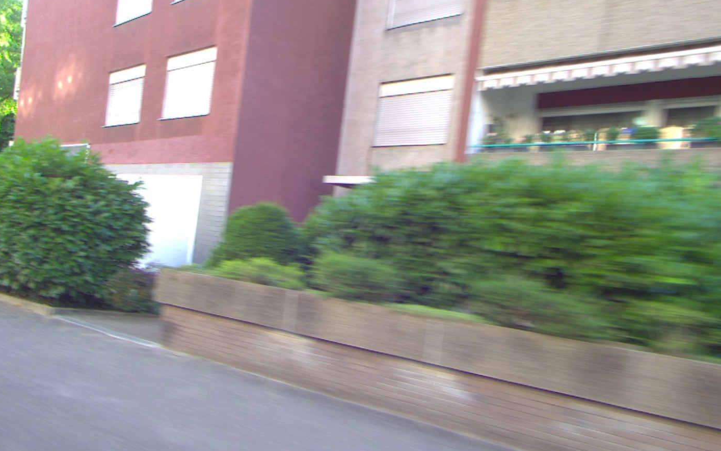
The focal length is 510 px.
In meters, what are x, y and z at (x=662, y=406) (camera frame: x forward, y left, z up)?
(3.71, -2.09, -1.22)

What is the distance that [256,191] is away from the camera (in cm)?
1122

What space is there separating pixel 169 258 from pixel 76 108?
23.3ft

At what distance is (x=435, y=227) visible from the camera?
488cm

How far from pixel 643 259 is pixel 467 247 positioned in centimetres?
139

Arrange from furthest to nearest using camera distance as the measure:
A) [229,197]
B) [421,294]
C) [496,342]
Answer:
1. [229,197]
2. [421,294]
3. [496,342]

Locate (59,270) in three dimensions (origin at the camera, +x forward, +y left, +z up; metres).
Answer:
(7.07, 4.38, -0.62)

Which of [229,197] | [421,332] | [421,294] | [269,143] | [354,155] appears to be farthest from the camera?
[354,155]

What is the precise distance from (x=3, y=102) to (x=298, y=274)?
2397 cm

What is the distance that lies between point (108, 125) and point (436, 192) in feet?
40.8

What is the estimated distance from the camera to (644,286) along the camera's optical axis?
4078mm

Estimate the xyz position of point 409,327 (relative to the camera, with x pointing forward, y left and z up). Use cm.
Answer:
(455, -42, -87)

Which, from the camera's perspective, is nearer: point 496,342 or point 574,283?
point 496,342

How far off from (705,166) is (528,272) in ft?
13.6

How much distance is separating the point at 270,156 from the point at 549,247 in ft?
26.6

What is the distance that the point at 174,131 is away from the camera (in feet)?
39.4

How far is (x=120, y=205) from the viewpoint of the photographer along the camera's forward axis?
26.6 feet

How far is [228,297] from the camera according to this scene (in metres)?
5.51

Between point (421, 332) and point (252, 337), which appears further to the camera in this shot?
point (252, 337)

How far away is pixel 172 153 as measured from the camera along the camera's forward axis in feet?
39.4

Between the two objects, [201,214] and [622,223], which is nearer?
[622,223]

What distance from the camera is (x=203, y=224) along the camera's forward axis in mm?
11013

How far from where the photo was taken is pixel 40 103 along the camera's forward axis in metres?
17.2
